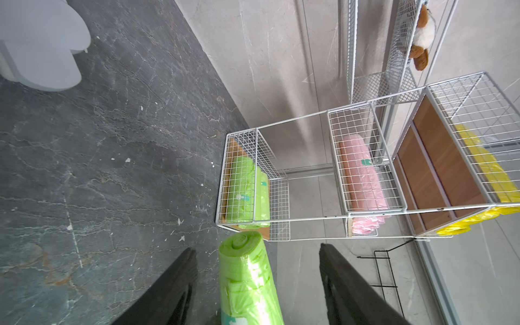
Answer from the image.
To narrow the gap between the outermost pink roll located at (367, 195) and the green roll located at (241, 197) by nudging only the green roll located at (241, 197), which side of the green roll located at (241, 197) do you touch, right or left, in the camera's view?
left
To tow the outermost pink roll located at (367, 195) over to the green roll located at (241, 197), which way should the robot drag it, left or right?
left
